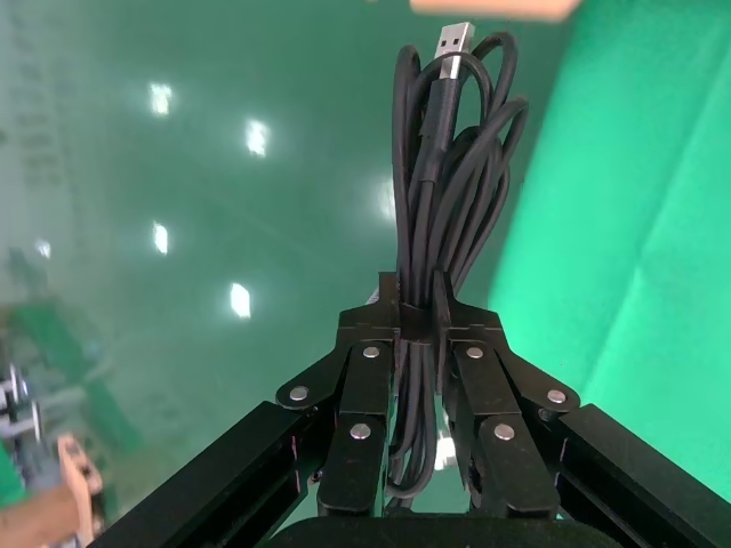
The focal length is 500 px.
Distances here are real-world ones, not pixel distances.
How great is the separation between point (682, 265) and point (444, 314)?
32.9 centimetres

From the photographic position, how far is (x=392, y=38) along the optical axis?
48.9 cm

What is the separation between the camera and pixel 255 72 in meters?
0.626

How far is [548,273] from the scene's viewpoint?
451mm

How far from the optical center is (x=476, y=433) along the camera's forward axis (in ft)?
0.317

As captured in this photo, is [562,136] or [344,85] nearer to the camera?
[562,136]

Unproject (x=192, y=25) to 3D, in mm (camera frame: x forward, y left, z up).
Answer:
(683, 233, 336)

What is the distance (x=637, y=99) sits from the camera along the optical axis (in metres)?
0.372

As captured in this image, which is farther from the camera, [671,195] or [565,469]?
[671,195]

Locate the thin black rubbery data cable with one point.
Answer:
(449, 194)

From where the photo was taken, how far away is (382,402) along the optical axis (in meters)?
0.103

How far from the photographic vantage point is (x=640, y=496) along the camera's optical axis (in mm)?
80

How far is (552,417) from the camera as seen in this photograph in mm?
100

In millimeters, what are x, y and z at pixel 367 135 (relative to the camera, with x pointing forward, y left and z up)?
(539, -3, 150)

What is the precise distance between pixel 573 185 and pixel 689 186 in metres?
0.086

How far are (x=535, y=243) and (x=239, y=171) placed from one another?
16.70 inches

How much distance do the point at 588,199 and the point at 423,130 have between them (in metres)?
0.304

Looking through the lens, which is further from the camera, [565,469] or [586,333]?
[586,333]
